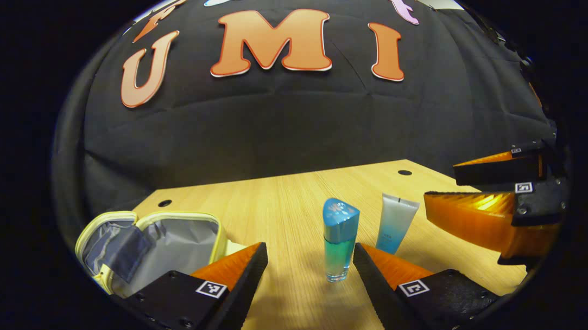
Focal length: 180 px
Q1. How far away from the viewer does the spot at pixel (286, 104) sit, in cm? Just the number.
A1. 54.4

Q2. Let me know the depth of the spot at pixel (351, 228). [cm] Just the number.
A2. 14.4

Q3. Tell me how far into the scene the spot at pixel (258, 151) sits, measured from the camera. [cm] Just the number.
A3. 60.5

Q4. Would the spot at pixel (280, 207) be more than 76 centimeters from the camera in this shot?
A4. Nope

